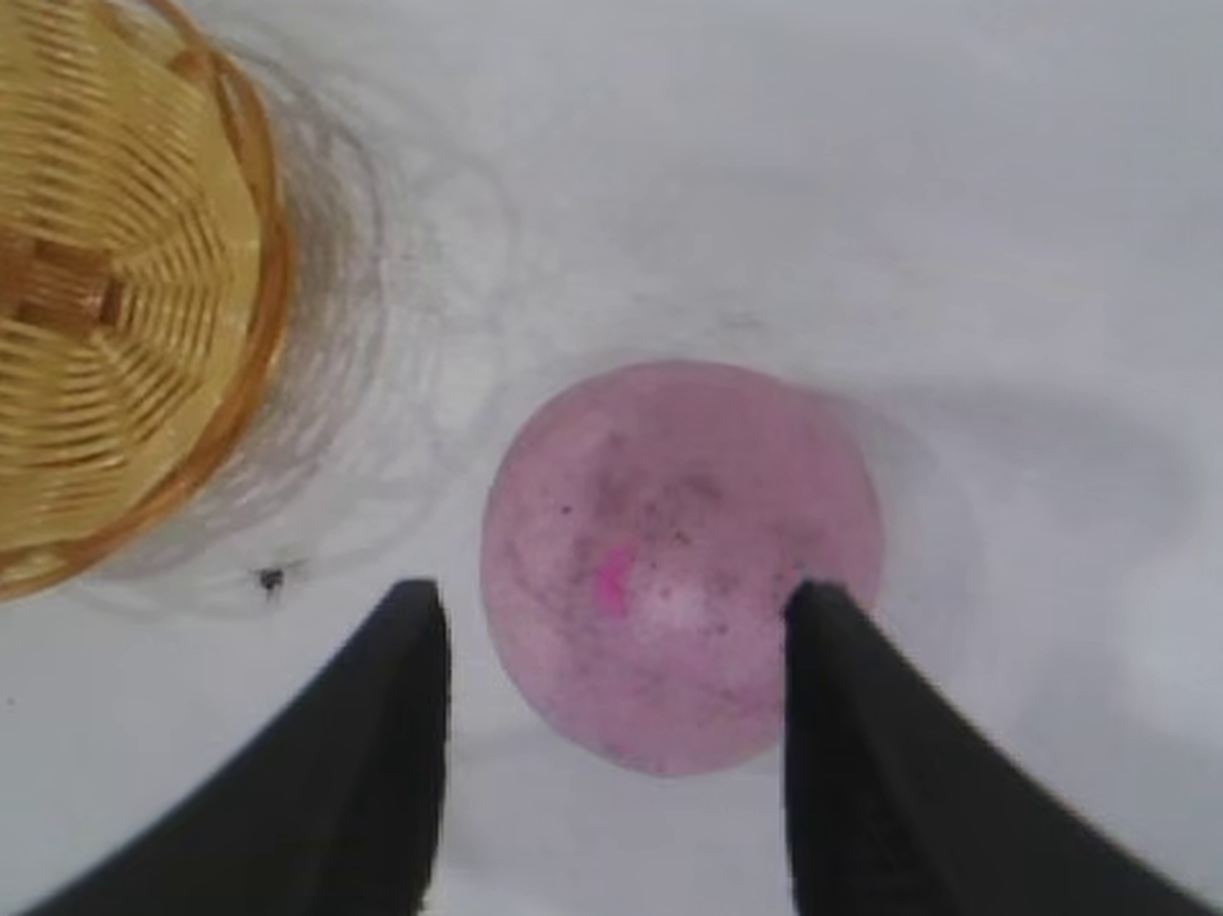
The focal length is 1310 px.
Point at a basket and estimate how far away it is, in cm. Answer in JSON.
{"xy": [11, 237], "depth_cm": 25.7}
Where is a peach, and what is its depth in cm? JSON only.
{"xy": [683, 563], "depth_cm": 19.8}
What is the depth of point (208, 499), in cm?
24.6
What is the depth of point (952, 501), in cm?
21.4
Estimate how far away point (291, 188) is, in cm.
25.4
